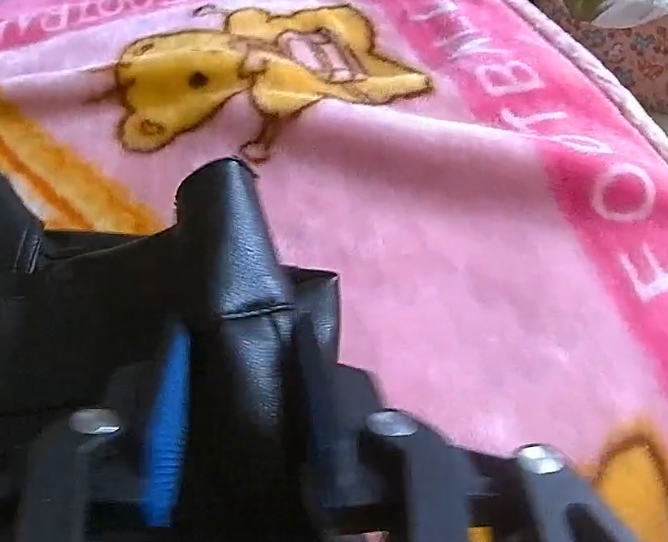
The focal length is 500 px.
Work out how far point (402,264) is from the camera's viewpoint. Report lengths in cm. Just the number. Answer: 22.2
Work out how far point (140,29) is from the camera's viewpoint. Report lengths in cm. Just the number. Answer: 36.3
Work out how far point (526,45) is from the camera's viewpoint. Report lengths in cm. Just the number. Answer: 33.4
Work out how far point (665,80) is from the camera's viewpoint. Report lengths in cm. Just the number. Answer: 101.0
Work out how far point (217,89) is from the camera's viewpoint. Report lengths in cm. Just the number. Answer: 29.0
